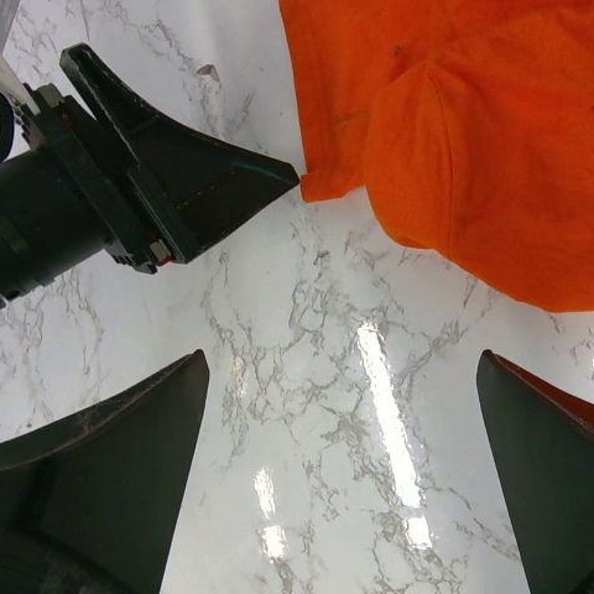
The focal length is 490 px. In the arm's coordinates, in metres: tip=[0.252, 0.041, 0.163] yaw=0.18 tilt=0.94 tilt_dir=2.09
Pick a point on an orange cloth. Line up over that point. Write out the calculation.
Orange cloth: pixel (515, 133)
Where the gripper would land: (449, 332)
Gap right in the picture ≈ 0.042 m
Gap up in the picture ≈ 0.102 m
Picture right, in the arm's axes = (cos(yaw), sin(yaw)) = (cos(0.18), sin(0.18)) = (0.984, 0.179)
Picture up, in the arm's axes = (-sin(yaw), cos(yaw)) = (-0.179, 0.984)
Move = gap right × picture right + gap up × picture up = 0.042 × (0.984, 0.179) + 0.102 × (-0.179, 0.984) = (0.023, 0.108) m
Goal = tip + move = (0.252, 0.041) + (0.023, 0.108) = (0.275, 0.149) m
Distance to move = √(0.023² + 0.108²) = 0.110 m
Lined up before the move (within 0.02 m)? 0.110 ≥ 0.02, so no
